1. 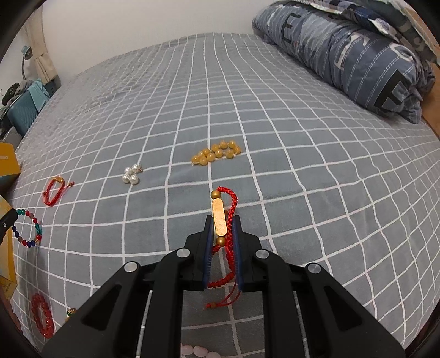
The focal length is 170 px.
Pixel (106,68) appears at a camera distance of 60.3cm.
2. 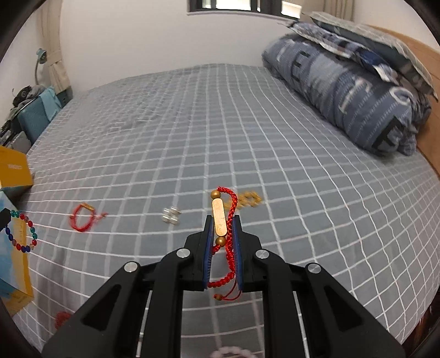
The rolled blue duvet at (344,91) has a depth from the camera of 37.1cm.
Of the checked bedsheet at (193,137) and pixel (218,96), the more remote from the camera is pixel (218,96).
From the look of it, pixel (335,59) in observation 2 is 39.6cm from the camera.
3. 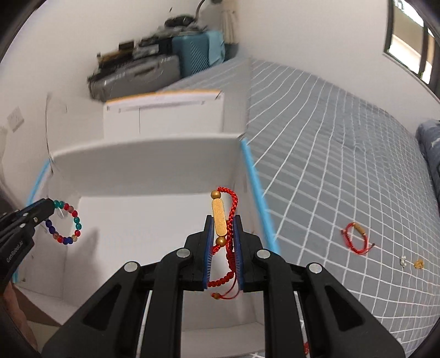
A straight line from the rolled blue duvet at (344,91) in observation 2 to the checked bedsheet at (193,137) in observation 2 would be 47.8cm long.
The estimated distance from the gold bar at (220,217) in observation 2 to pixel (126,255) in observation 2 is 17.5cm.
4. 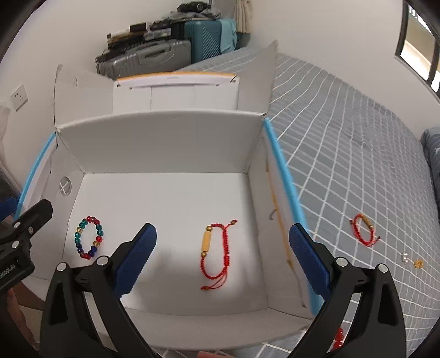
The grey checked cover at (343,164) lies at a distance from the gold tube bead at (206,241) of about 37.3cm.
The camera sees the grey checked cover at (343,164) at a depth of 35.3cm.
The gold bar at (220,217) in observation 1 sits 11.8cm from the camera.
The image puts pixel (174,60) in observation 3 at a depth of 67.6cm.
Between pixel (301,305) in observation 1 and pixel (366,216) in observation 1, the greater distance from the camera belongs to pixel (366,216) in observation 1.
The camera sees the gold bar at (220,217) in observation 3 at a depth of 12.0cm.
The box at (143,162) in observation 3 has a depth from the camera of 22.6cm.
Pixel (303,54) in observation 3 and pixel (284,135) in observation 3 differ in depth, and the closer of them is pixel (284,135) in observation 3.
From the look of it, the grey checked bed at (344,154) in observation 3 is 42.5cm from the camera.
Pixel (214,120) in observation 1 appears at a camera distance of 26.4cm.
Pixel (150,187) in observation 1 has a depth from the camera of 18.3cm.
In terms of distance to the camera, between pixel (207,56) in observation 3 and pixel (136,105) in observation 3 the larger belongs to pixel (207,56) in observation 3.
